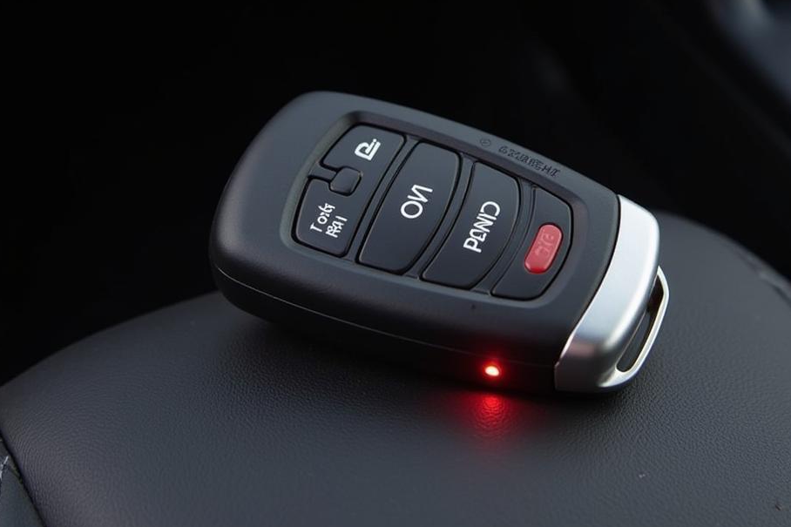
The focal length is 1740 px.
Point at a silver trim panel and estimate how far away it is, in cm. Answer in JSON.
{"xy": [618, 309], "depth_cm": 30.0}
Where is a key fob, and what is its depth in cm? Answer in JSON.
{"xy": [438, 249], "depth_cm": 30.9}
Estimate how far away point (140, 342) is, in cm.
33.5
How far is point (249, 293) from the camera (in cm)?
31.0
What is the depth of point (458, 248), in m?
0.309
